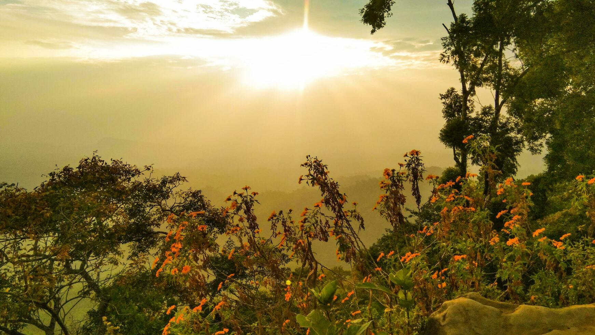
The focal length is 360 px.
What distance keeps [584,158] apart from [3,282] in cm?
1915

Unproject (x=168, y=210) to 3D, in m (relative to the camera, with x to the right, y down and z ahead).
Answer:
(-4.78, 1.58, 13.25)

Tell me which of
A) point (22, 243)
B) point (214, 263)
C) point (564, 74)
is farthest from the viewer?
point (564, 74)

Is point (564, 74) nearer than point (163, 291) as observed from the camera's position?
No

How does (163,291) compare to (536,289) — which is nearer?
(536,289)

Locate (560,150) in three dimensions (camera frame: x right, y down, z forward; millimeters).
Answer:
(12249, -803, 16688)

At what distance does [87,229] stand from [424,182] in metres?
8.98

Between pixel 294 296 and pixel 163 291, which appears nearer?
pixel 294 296

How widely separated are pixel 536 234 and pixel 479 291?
34.5 inches

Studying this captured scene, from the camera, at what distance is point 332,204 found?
4.57m

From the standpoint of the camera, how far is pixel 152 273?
37.6 ft

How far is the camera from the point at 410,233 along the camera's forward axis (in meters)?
6.65

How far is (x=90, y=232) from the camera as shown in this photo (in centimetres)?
982

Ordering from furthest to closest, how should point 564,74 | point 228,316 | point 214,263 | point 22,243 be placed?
point 564,74
point 214,263
point 22,243
point 228,316

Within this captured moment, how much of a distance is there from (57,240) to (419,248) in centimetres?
939

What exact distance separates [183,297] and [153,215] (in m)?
3.68

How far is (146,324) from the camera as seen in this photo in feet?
29.8

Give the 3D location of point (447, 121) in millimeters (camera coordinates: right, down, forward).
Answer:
(7591, -2311, 18172)

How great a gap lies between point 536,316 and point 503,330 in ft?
0.82

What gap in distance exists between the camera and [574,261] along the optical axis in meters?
3.89

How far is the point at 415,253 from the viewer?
12.9 ft

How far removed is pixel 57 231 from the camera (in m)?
9.80

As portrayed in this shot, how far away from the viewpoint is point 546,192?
1767cm
